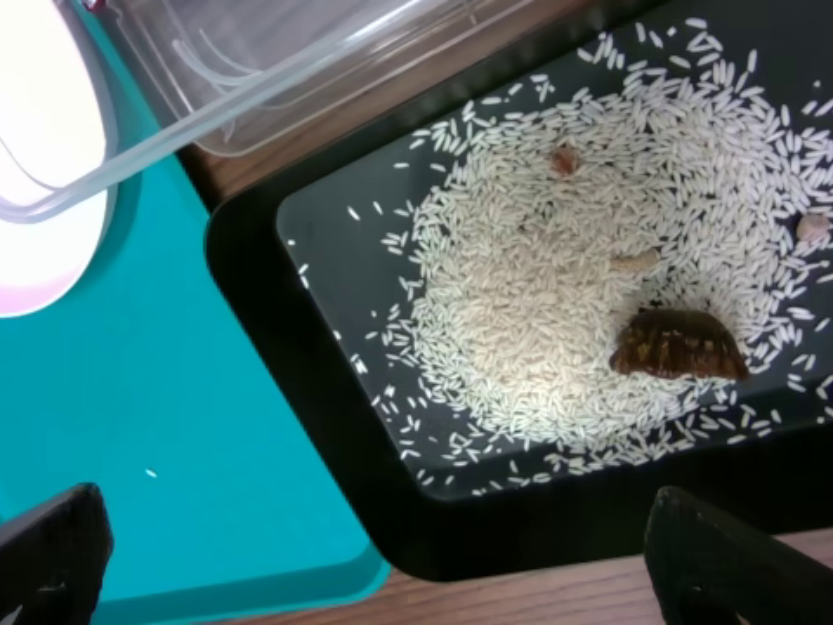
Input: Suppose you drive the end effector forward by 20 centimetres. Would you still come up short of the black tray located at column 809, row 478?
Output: No.
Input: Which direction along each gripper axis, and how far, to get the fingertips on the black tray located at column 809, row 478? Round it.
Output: Move the gripper 6 inches to the right, 3 inches down and 4 inches forward.
